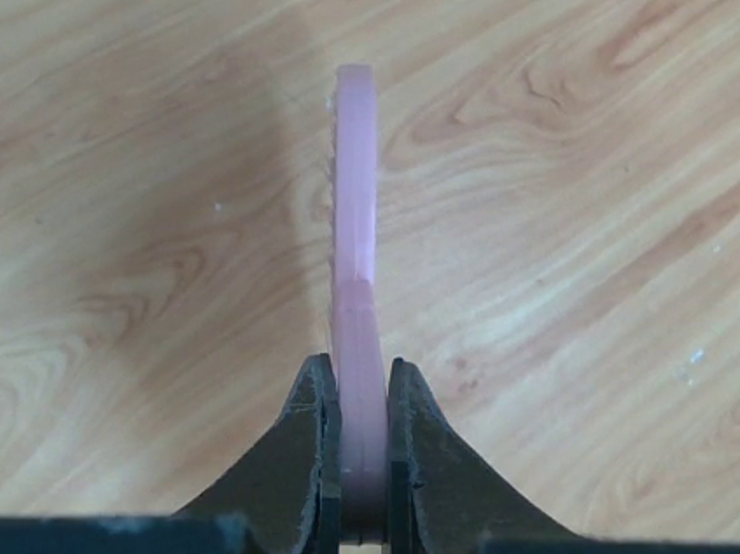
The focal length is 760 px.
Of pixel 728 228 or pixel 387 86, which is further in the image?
pixel 728 228

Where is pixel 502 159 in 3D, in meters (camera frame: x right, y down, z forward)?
(0.060, -0.053, 0.344)

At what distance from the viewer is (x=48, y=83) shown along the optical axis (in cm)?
29.4

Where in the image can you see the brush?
(356, 210)

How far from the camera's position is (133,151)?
11.94 inches

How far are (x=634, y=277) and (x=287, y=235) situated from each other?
168 millimetres

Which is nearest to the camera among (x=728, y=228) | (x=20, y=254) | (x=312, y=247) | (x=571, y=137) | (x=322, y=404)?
(x=322, y=404)

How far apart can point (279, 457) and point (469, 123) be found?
26.8cm

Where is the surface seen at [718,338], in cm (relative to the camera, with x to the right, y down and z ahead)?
(17.4, 3.1, 37.6)

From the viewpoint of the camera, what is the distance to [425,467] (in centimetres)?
9.0

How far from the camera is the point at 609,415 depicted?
362 millimetres

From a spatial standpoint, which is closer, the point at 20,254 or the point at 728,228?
the point at 20,254

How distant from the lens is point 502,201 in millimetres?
344

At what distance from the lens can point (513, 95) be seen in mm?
344

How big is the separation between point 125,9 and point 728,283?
12.09 inches

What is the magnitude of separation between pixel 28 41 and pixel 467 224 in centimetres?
19.4

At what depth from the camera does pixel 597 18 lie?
0.354m

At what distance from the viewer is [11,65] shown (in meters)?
0.291
